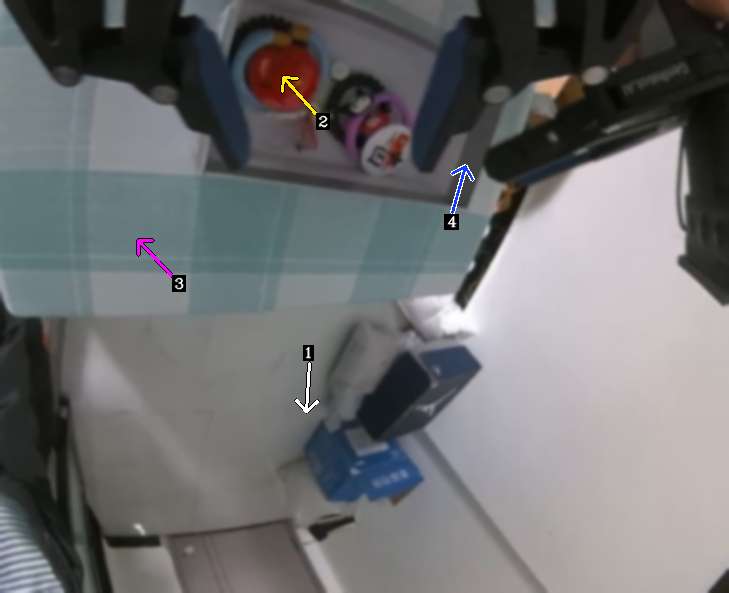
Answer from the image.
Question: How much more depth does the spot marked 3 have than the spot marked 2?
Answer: About 2.7 cm.

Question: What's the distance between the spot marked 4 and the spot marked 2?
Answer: About 13.9 cm.

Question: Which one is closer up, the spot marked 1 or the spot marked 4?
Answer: The spot marked 4.

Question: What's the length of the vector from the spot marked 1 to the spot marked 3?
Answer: About 111.4 cm.

